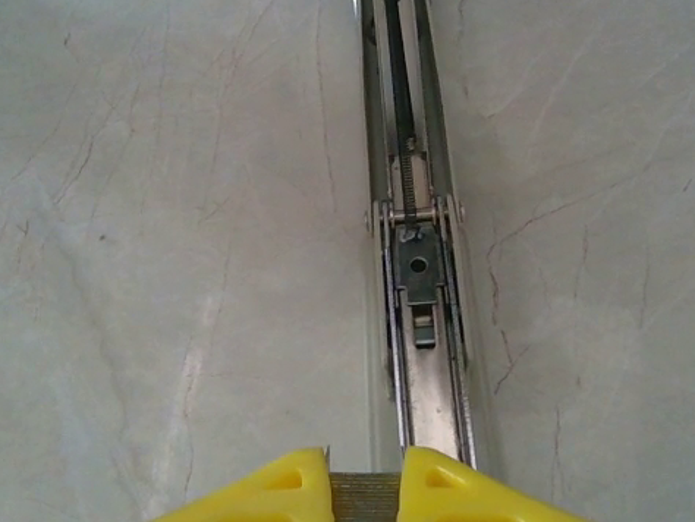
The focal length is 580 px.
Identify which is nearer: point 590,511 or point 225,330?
point 590,511

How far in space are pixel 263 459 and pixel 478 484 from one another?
91 mm

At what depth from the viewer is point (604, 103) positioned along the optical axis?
18.3 cm

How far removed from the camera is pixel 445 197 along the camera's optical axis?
15.1 cm

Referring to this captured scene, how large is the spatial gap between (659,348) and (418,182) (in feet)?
0.254

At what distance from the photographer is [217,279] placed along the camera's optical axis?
18.0 centimetres

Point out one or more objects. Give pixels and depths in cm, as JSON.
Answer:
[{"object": "pusher", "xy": [420, 273], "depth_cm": 14.1}]

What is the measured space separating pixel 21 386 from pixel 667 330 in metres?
0.188

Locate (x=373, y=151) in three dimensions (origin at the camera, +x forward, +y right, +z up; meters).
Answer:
(0.167, 0.007, 0.032)

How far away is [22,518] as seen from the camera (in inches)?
6.27

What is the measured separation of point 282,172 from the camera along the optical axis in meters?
0.192

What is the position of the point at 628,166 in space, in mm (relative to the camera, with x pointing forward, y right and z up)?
(173, 85, 29)

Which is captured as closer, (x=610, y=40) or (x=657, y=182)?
(x=657, y=182)

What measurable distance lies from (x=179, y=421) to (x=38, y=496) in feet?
0.146

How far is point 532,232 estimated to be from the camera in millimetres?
169

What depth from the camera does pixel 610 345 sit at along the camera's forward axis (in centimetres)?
15.3

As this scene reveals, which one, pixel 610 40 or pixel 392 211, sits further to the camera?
pixel 610 40

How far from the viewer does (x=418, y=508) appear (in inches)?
2.79
